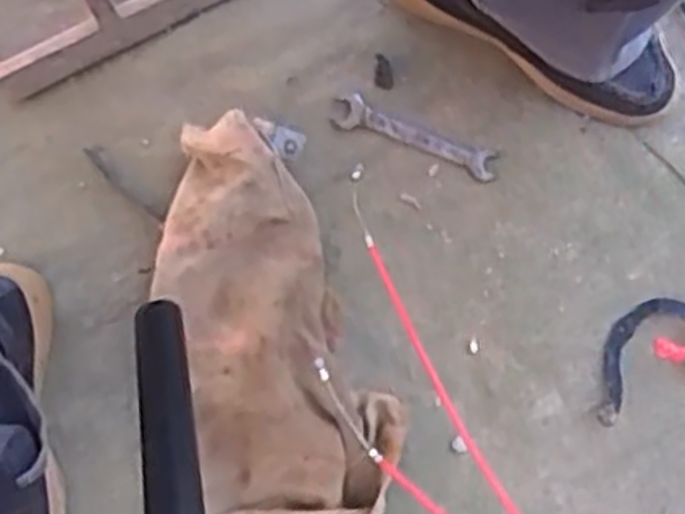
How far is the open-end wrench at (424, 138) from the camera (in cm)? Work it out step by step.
Opposite edges: (332, 105), (493, 165)
Physical size across the line of sight ≈ 14.9 cm
Apparent size = sqrt((493 - 332)^2 + (165 - 105)^2) = 172 px
Focal length ≈ 930 px
Depth = focal length * physical size / apparent size = 930 * 14.9 / 172 = 80.6 cm
